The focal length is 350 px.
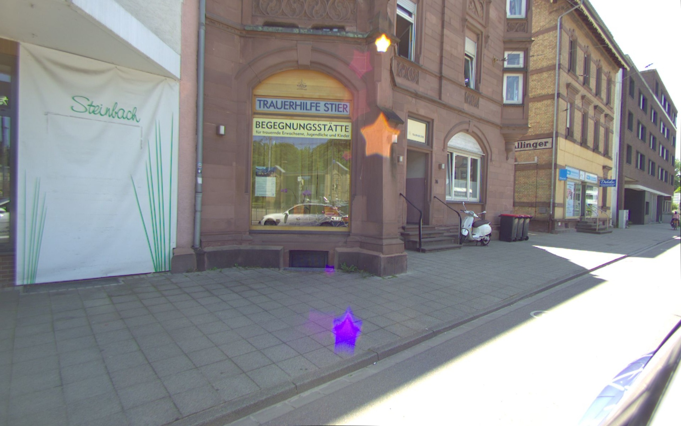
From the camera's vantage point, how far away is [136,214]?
5.86 m

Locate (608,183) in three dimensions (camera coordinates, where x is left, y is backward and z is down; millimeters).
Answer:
(-19463, -25182, -1734)

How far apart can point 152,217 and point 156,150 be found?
1101 millimetres

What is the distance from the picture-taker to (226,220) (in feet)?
22.6

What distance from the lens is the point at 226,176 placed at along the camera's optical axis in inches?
271

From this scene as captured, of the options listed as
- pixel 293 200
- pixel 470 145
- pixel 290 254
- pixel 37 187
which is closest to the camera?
pixel 37 187

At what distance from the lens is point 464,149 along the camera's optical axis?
42.5ft

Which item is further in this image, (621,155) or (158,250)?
(621,155)

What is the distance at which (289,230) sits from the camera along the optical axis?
24.1 ft

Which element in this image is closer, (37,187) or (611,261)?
(37,187)

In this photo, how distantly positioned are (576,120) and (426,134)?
1547cm

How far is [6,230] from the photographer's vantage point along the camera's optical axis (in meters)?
4.97

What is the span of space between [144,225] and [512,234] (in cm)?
1292

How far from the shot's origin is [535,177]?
20367 millimetres

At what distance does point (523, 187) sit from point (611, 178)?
9.55m

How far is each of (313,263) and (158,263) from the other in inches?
113

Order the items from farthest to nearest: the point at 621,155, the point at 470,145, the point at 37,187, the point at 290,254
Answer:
the point at 621,155
the point at 470,145
the point at 290,254
the point at 37,187

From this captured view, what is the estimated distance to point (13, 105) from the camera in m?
4.88

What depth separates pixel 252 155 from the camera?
772 centimetres

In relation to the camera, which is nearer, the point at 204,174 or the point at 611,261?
the point at 204,174

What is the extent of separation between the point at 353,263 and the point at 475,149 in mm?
8625

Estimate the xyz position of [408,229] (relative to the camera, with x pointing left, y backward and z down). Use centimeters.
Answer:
(-213, -1042, 58)

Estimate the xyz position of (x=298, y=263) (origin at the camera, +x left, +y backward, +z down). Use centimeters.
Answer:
(77, -723, 107)
